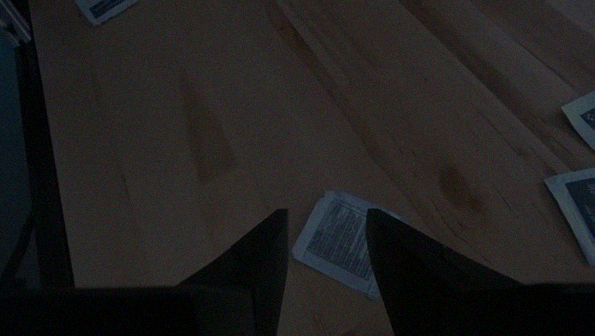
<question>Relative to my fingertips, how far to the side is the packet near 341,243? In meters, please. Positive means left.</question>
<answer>-0.013</answer>
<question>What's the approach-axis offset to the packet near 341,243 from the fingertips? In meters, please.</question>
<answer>0.059</answer>
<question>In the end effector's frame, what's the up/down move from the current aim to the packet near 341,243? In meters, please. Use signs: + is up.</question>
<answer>-0.051</answer>
